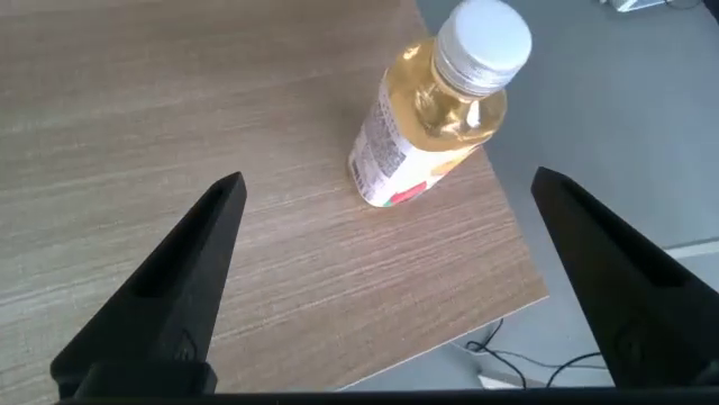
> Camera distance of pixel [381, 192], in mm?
About 289 mm.
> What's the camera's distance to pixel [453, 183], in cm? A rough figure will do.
35 cm from the camera.
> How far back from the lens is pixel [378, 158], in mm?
Pixel [378, 158] sits about 252 mm away.
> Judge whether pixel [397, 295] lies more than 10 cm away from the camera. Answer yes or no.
Yes
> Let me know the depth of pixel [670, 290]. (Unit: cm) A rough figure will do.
It's roughly 8 cm from the lens.
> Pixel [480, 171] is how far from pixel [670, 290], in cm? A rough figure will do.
About 29 cm, straight-line.
